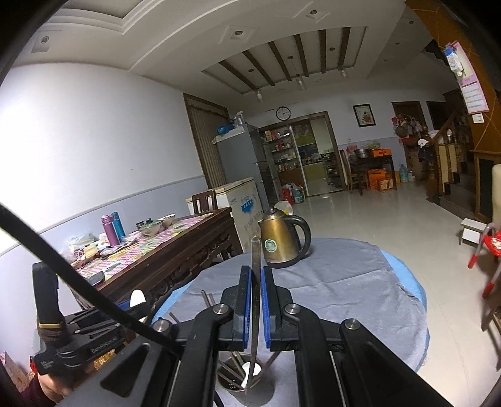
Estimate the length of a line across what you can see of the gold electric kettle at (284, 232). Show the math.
Actual span ≈ 21.5 cm
Edges: (281, 210), (290, 265)
Apparent span = √((290 − 281)² + (265 − 210)²) = 56 px
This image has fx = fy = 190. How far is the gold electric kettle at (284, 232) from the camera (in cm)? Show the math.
Distance = focal length × actual span ÷ apparent span = 190 × 21.5 ÷ 56 = 72.9 cm
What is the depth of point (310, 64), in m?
2.67
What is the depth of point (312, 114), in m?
4.07
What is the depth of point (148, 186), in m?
1.81
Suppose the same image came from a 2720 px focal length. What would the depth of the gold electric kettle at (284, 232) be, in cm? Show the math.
Distance = focal length × actual span ÷ apparent span = 2720 × 21.5 ÷ 56 = 1044.3 cm
